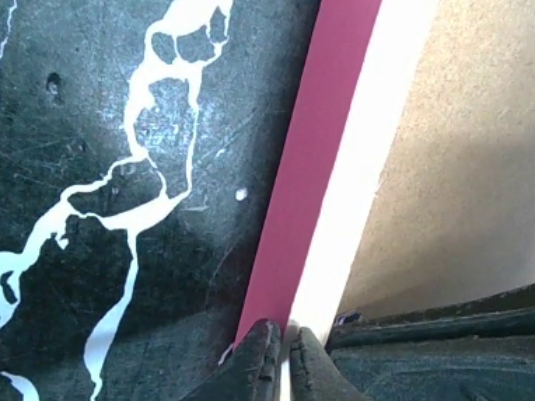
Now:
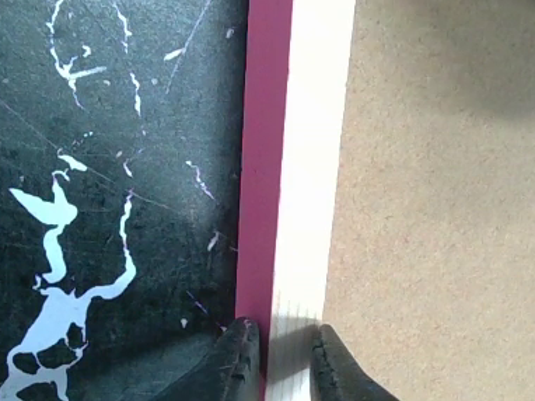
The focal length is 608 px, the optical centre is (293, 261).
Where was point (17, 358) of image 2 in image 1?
[156, 38]
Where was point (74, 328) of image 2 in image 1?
[219, 15]
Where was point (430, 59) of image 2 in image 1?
out of view
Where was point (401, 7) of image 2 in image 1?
out of view
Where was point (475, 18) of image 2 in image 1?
out of view
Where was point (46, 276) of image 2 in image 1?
out of view
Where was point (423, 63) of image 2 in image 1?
out of view
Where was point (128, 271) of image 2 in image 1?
out of view
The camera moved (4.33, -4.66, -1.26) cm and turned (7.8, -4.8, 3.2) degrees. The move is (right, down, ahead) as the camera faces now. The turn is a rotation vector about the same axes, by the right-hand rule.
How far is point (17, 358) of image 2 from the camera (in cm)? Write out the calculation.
In image 1: (156, 38)
Lens distortion: small
Without the rotation = (156, 38) rotated by (-7.8, 4.8, -3.2) degrees = (204, 137)
Disparity in y = 137 - 358 = -221 px
Pixels from centre = 137 - 261 = -124 px
Depth = (focal length * move down - pixels from centre * move ahead) / disparity = (608 * (-4.66) - (-124) * (-1.26)) / (-221) = (-2833.28 - 156.24) / (-221) = -2989.52 / (-221) = 13.5 cm
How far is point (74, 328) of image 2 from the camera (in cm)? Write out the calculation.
In image 1: (219, 15)
Lens distortion: small
Without the rotation = (219, 15) rotated by (-7.8, 4.8, -3.2) degrees = (262, 111)
Disparity in y = 111 - 328 = -217 px
Pixels from centre = 111 - 261 = -150 px
Depth = (focal length * move down - pixels from centre * move ahead) / disparity = (608 * (-4.66) - (-150) * (-1.26)) / (-217) = (-2833.28 - 189) / (-217) = -3022.28 / (-217) = 13.9 cm
